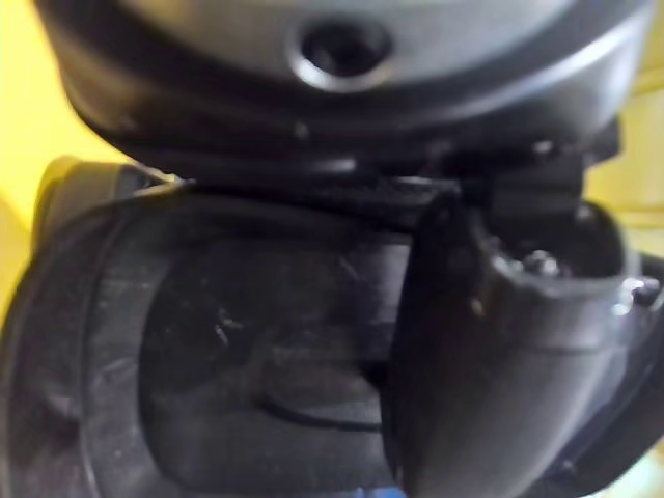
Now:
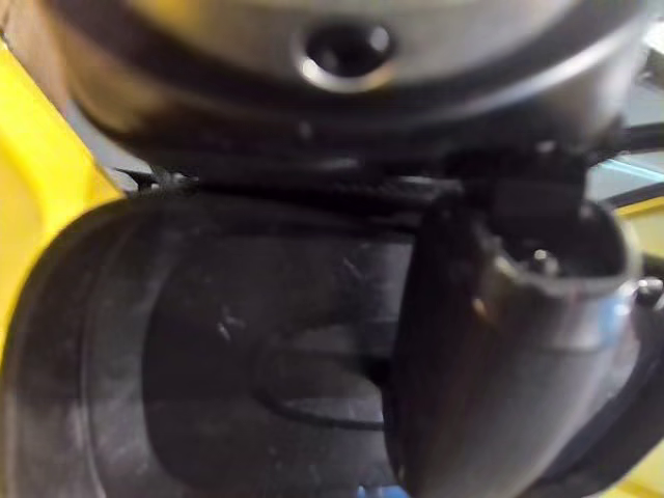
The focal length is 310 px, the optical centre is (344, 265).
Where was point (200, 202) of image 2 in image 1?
on the gripper
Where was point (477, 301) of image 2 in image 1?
on the gripper
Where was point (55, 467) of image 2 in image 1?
moved
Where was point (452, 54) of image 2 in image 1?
moved
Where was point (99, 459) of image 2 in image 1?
moved
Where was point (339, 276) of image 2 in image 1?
moved
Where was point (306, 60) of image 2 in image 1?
moved
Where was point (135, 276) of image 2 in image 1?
moved
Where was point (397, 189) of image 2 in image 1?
on the gripper
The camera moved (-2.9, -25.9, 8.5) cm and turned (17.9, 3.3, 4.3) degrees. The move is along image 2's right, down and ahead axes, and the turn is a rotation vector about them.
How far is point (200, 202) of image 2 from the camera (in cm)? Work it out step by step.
In image 1: it moves with the camera, so can't triangulate
Depth by eye ≈ 7.0 cm
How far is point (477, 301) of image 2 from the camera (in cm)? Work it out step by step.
In image 1: it moves with the camera, so can't triangulate
Depth by eye ≈ 4.9 cm
